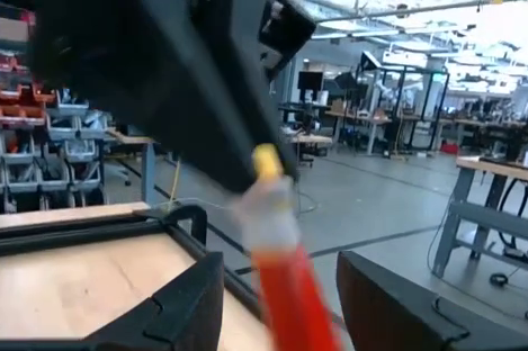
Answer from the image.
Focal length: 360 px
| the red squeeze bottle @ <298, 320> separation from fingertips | 0.018 m |
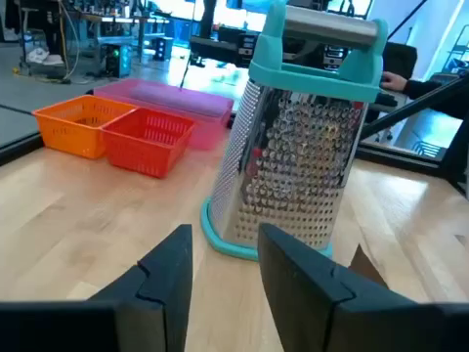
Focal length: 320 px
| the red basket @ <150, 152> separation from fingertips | 0.343 m |
